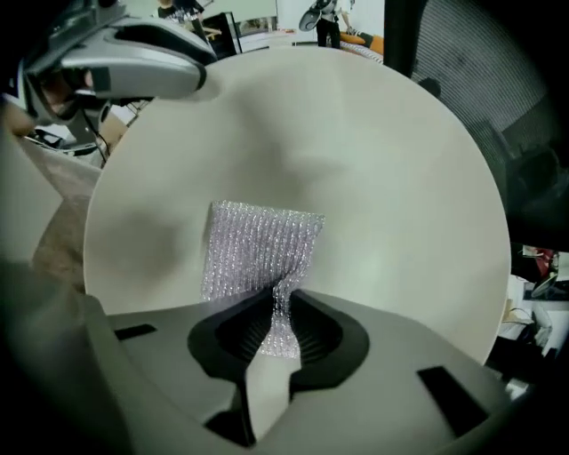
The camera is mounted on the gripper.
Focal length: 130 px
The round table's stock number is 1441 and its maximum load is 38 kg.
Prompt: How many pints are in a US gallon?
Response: Eight pints

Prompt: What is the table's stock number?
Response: The table's stock number is 1441.

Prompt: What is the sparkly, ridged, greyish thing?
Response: A scrubbing pad or cloth

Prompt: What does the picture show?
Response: A gripper with black fingertips pinches a sparkly, ridged, greyish pad on a round, pale surface, with a cluttered room behind.

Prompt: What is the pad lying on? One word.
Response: Table

Prompt: Measure the scrubber seen at (x=260, y=251) to pixel (x=339, y=111), straight line. (in centimetres) Digits only.
Response: 15

